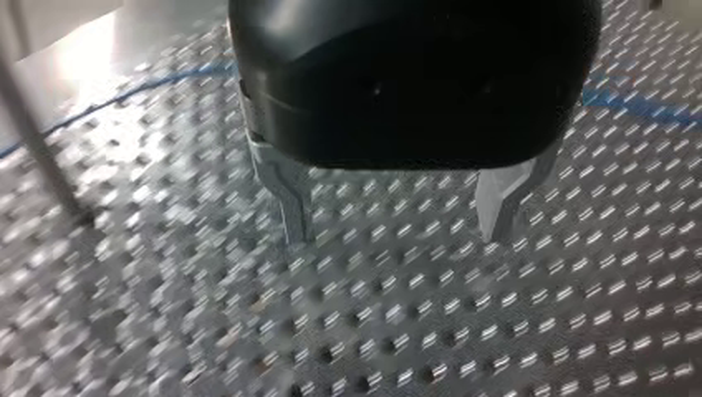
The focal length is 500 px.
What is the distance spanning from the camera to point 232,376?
0.681 ft

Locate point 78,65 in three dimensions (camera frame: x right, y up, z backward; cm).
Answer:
(-16.5, 8.8, -29.9)

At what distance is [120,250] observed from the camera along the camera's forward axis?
234 mm

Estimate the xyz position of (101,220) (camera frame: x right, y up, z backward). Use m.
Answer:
(-0.122, -0.003, -0.242)

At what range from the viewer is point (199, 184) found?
0.849 ft

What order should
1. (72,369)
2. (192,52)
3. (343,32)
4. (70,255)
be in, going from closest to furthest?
(343,32)
(72,369)
(70,255)
(192,52)

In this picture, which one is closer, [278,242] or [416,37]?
[416,37]

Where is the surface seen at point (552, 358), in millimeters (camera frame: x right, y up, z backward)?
(87, -64, -224)

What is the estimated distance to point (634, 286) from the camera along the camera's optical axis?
0.25 meters

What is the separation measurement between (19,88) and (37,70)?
13.7 centimetres

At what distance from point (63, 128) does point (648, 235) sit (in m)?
0.32

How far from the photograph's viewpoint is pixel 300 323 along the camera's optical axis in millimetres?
222

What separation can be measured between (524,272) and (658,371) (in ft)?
0.23

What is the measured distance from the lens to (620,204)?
0.908ft

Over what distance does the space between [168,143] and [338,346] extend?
14.4cm

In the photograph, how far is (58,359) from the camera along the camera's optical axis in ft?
0.67

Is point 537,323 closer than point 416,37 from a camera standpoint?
No

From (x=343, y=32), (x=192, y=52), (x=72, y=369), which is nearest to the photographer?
(x=343, y=32)

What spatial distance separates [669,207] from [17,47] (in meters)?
0.40

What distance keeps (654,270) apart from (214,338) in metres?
0.22

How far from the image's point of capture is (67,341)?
8.23 inches

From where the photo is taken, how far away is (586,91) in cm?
32.7

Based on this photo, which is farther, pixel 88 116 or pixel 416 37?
pixel 88 116
